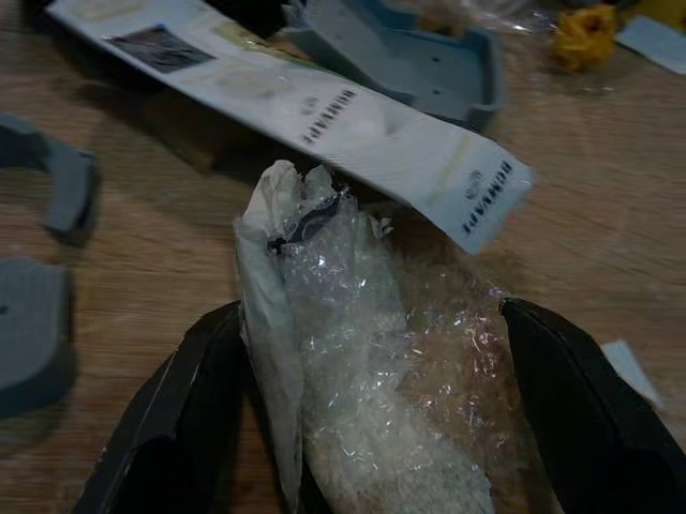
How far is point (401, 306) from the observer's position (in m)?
0.110

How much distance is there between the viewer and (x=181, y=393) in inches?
2.84

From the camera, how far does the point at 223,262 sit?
0.133 meters

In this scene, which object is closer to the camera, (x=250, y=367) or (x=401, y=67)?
(x=250, y=367)

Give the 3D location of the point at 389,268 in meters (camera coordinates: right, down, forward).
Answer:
(0.012, 0.004, 0.112)

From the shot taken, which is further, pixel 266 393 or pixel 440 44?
pixel 440 44

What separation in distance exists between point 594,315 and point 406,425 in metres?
0.079

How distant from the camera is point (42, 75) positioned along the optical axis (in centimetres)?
17.1

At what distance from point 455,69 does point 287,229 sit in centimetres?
11.7

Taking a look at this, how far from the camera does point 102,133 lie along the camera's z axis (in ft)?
0.518

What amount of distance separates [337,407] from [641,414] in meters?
0.053

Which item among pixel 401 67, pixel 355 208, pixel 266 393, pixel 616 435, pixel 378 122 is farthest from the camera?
pixel 401 67

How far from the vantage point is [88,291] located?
123 millimetres

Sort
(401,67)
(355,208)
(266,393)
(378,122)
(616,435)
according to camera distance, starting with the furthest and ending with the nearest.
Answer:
(401,67), (378,122), (355,208), (266,393), (616,435)

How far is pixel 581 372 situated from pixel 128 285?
116 millimetres

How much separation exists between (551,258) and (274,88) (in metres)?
0.107

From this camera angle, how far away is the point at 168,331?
0.119 m

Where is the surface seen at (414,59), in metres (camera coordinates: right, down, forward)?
(0.028, -0.076, 0.172)

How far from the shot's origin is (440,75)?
6.81 inches

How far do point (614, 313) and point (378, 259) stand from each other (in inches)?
3.21

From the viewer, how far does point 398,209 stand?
0.120m

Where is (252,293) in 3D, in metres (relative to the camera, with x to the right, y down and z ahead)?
(-0.019, 0.009, 0.093)

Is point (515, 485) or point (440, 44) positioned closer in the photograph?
point (515, 485)
